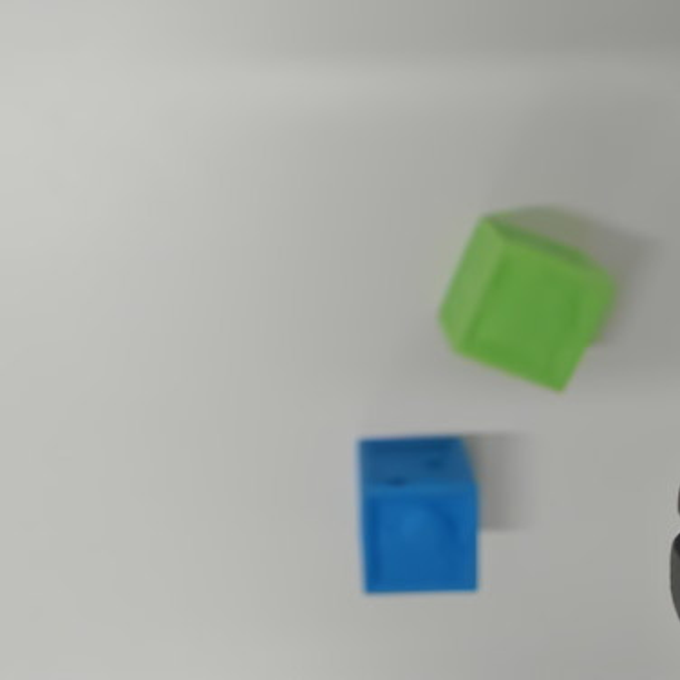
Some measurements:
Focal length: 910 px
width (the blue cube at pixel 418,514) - 55 mm
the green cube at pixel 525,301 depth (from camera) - 405 mm
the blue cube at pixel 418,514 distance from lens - 427 mm
